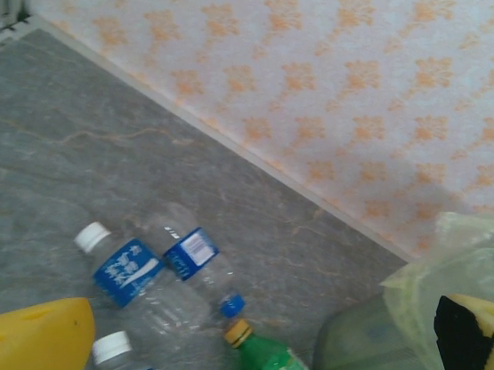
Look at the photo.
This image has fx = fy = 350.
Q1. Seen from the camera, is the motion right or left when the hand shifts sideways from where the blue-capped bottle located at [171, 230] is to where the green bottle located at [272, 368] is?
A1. right

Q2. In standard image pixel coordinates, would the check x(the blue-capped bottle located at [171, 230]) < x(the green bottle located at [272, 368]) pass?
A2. yes

